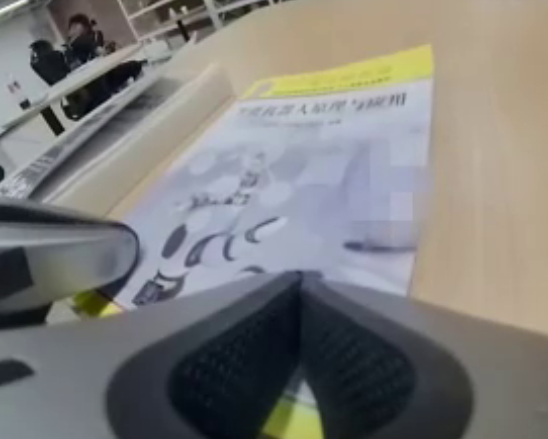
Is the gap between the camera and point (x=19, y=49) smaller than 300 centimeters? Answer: No
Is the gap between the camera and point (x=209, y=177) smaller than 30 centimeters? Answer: Yes
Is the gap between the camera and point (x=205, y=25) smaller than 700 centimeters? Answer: Yes
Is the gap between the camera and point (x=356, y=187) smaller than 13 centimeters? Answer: No
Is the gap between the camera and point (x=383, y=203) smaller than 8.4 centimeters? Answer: No
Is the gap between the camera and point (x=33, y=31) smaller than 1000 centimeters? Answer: Yes
